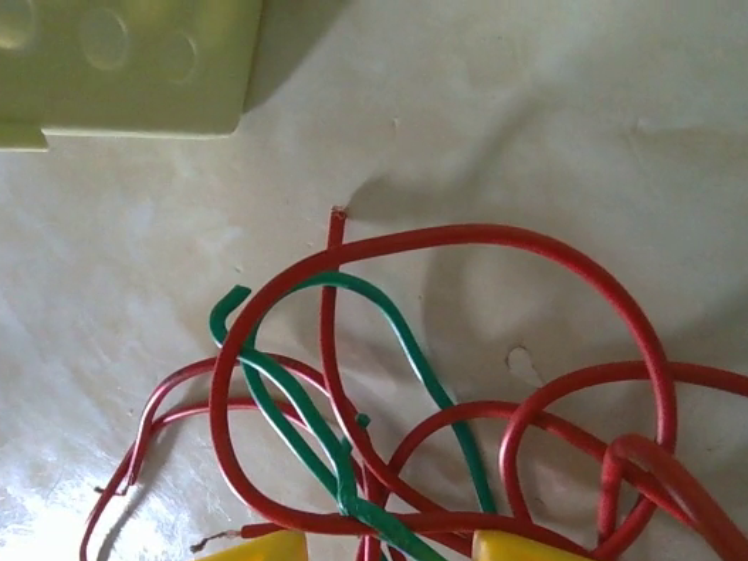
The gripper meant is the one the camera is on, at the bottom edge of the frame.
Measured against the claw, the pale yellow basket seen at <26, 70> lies left.
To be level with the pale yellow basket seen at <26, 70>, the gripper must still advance 2.7 cm.
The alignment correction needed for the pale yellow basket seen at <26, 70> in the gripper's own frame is 5.7 cm to the left and 7.4 cm up.
